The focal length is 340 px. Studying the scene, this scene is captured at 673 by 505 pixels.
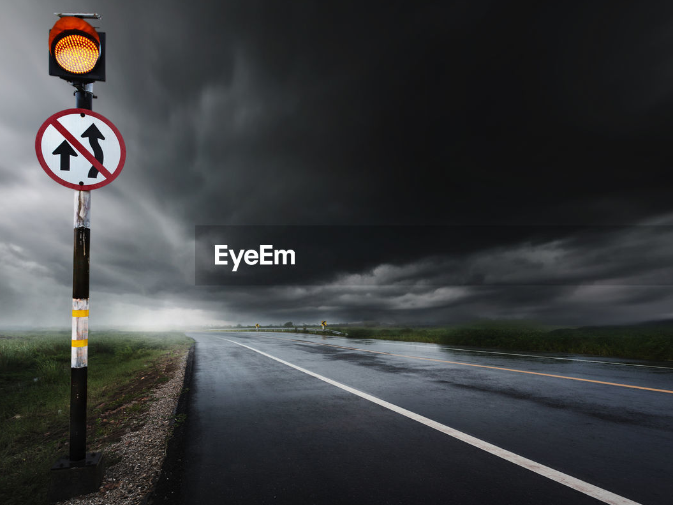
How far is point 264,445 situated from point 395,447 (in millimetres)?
1518

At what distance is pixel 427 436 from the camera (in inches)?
163

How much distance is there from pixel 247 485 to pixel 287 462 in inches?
21.5

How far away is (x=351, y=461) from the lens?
11.3 ft

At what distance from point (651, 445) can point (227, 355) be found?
539 inches

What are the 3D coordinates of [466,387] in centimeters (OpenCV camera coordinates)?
(256, 270, 692)

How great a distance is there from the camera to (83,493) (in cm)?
290

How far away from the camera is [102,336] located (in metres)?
34.4

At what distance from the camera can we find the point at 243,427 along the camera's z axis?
4.66 meters

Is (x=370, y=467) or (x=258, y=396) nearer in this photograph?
(x=370, y=467)

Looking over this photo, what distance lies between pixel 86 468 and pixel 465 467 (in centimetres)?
349

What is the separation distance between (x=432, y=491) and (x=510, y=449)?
1.35m

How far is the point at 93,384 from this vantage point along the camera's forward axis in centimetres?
974

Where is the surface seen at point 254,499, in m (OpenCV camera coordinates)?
(-0.68, 2.03, 2.74)

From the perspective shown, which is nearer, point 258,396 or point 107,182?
point 107,182

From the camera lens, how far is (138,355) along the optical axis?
1836 cm

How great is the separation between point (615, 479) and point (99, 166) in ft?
17.9

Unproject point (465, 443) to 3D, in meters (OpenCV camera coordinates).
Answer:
(1.43, 2.15, 3.89)

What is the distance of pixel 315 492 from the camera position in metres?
2.84

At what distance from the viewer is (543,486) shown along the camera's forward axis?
2.91 meters

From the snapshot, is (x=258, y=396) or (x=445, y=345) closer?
(x=258, y=396)

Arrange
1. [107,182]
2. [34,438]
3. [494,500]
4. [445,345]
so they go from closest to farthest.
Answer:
[494,500] < [107,182] < [34,438] < [445,345]

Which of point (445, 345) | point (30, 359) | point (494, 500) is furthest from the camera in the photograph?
point (445, 345)
